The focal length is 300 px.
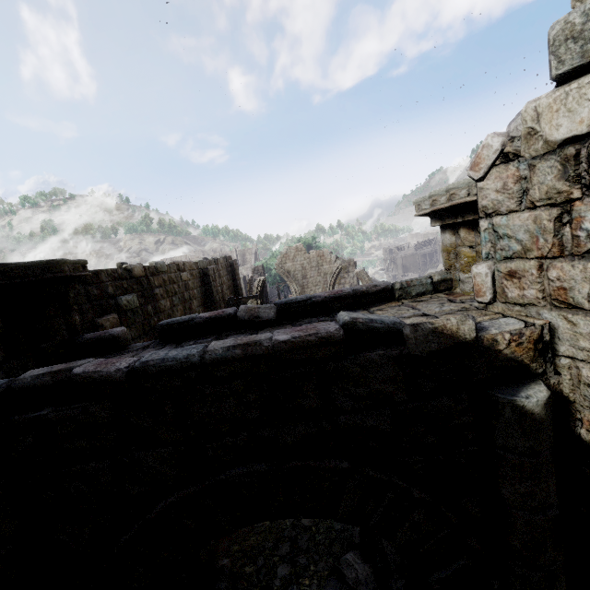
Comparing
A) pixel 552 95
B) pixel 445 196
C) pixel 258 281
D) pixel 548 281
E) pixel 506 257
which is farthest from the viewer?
pixel 258 281

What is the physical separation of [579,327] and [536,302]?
34 centimetres

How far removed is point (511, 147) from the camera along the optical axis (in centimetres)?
249

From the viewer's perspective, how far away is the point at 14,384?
248 cm

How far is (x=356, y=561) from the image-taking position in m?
5.02

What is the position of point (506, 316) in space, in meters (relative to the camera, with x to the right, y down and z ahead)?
(1.95, 0.20, 2.72)

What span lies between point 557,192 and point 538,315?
1.02 meters

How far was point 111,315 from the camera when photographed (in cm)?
721

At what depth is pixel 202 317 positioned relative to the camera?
13.5 ft

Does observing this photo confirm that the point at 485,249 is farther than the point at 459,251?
No

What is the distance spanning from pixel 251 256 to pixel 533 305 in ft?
244

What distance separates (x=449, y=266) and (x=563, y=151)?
6.92ft

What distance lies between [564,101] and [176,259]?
2758 inches

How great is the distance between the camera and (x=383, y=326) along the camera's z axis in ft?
8.21

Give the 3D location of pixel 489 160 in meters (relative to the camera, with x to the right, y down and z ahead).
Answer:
(1.74, -1.20, 2.64)

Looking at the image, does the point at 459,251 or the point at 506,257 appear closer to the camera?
the point at 506,257

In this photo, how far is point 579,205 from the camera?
2164 millimetres

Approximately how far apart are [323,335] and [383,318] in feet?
2.03

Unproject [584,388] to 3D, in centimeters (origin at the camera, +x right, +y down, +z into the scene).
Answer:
(233, 75, 238)

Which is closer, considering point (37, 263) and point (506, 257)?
point (506, 257)

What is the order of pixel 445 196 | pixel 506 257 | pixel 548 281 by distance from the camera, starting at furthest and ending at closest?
pixel 445 196
pixel 506 257
pixel 548 281

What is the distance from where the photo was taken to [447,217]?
3.71 meters

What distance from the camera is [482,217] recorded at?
284cm
